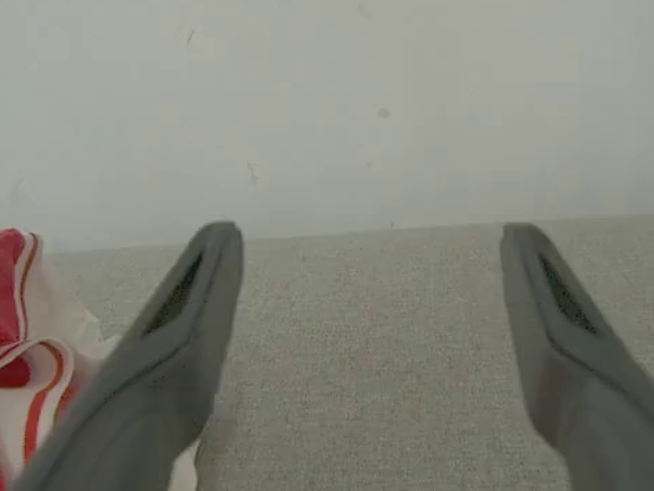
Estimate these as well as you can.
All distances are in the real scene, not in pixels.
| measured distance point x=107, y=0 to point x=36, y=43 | 3.0 inches |
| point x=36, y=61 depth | 23.0 inches |
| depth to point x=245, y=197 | 24.8 inches |
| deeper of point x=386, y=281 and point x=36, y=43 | point x=36, y=43 |
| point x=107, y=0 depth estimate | 21.5 inches |
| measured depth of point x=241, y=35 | 21.6 inches |
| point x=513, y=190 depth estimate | 23.4 inches |
